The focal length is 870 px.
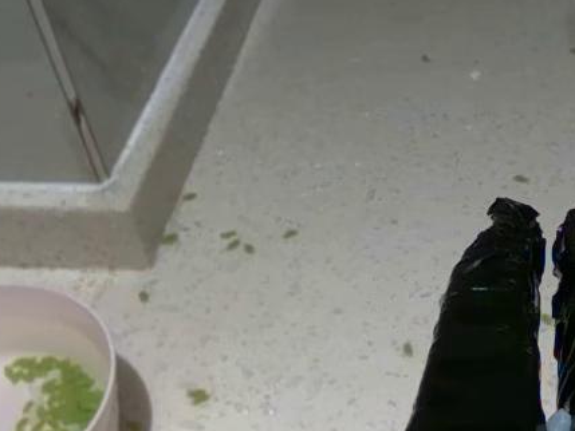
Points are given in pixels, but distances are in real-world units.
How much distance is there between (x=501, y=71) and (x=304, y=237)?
19.5 cm

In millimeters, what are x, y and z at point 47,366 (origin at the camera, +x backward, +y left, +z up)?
(-407, 101, -67)

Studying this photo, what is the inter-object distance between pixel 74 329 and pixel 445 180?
0.21 meters

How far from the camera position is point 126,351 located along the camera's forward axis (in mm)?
427

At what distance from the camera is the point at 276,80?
1.935 feet

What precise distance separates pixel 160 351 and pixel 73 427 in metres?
0.06

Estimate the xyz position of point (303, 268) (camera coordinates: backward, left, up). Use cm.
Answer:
(-45.3, -1.2, -2.7)

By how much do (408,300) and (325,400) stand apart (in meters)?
0.07

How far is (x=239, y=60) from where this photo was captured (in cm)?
61.2

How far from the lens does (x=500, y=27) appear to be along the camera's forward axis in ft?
2.00

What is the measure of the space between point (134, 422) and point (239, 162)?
183 millimetres

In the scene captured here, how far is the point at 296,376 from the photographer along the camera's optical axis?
40.0 cm

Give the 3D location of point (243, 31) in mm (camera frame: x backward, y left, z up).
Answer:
(-632, 24, 123)

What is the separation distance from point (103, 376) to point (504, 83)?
31.5 centimetres

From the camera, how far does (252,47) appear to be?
0.62m

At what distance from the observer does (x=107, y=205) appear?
17.69 inches

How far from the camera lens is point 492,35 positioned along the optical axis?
602 mm

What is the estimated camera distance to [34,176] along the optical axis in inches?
18.07
